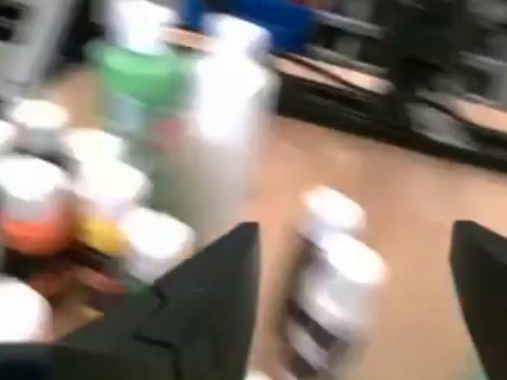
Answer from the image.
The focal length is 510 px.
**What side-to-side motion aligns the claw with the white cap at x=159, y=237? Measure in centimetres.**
Left by 7.9 centimeters

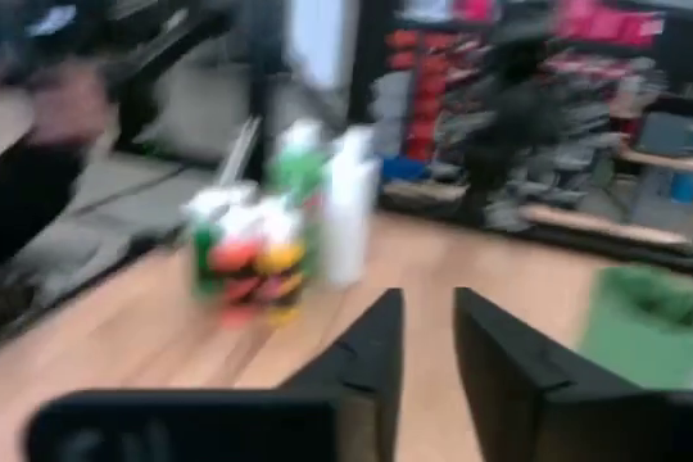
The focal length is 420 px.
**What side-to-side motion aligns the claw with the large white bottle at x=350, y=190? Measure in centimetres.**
Left by 4.5 centimeters

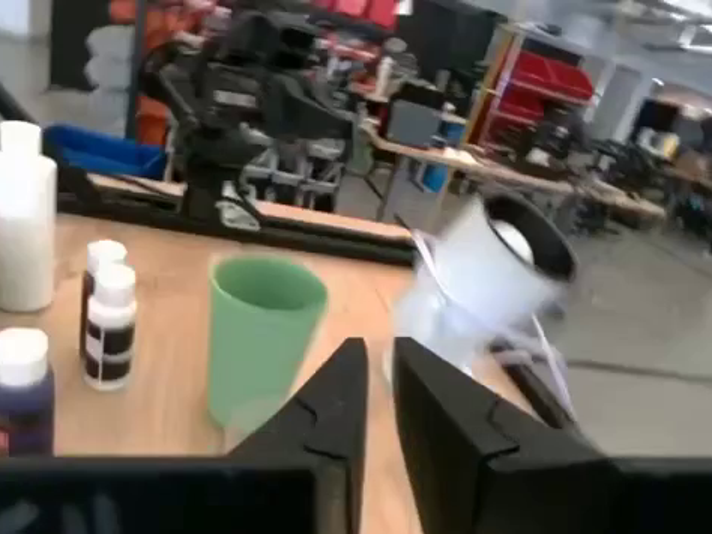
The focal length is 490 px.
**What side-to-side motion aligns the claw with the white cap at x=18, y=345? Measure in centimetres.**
Left by 18.0 centimeters

